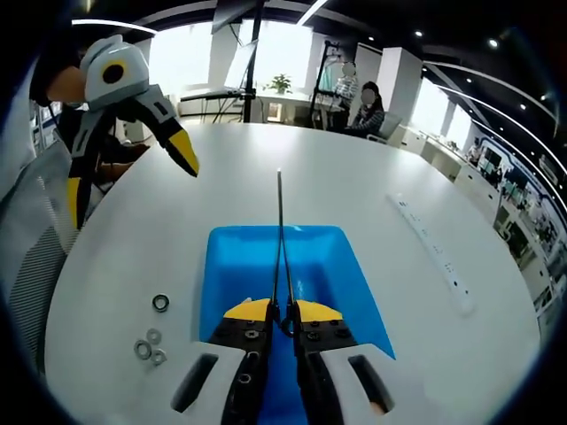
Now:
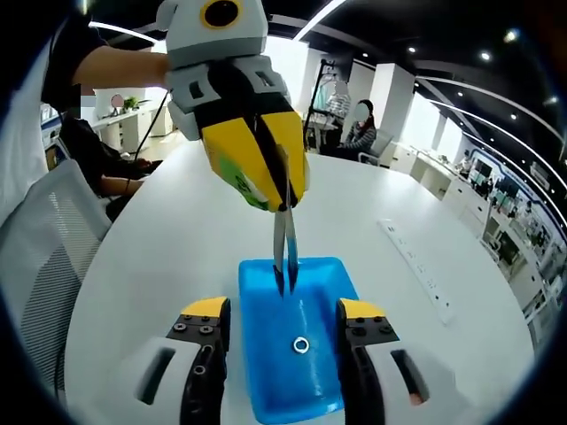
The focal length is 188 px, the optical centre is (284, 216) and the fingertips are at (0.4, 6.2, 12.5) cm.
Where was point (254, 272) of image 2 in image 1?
[230, 240]
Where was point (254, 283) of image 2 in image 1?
[231, 254]
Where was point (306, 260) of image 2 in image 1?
[306, 228]
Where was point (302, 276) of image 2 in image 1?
[298, 247]
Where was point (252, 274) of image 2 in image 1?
[227, 242]
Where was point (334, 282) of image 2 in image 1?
[335, 254]
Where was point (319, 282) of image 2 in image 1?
[317, 254]
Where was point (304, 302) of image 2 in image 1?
[297, 279]
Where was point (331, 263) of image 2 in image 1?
[332, 232]
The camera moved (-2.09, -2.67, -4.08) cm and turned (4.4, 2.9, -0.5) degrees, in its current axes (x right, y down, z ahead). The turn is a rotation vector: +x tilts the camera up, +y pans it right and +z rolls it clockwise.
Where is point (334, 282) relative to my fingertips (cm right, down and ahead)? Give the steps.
Match in image 1: (335, 254)
Lens distortion: too large to triangulate
Depth ≈ 21.8 cm
Right of the camera ≈ 6.2 cm
Down from the camera ≈ 8.2 cm
Offset = (right, down, depth) - fingertips = (6.2, 8.2, 21.8) - (0.4, 6.2, 12.5) = (5.8, 2.0, 9.3) cm
Would closing now pinch that exact spot? no
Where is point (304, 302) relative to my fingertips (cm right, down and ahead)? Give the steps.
Match in image 1: (297, 279)
Lens distortion: small
With the camera's turn undone = (297, 279) rotated by (-4.4, -2.9, 0.5) degrees = (287, 295)
Shift in x = 287 - 304 = -17 px
Pixels from centre = 287 - 284 = 3 px
Depth = (focal length * move right - pixels from centre * move ahead) / shift = (188 * (-2.09) - 3 * (-4.08)) / (-17) = (-392.92 - (-12.24)) / (-17) = -380.68 / (-17) = 22.4 cm
Right of the camera ≈ 2.5 cm
Down from the camera ≈ 11.1 cm
Offset = (right, down, depth) - fingertips = (2.5, 11.1, 22.4) - (0.4, 6.2, 12.5) = (2.1, 4.9, 9.9) cm
Would closing now pinch that exact spot? no
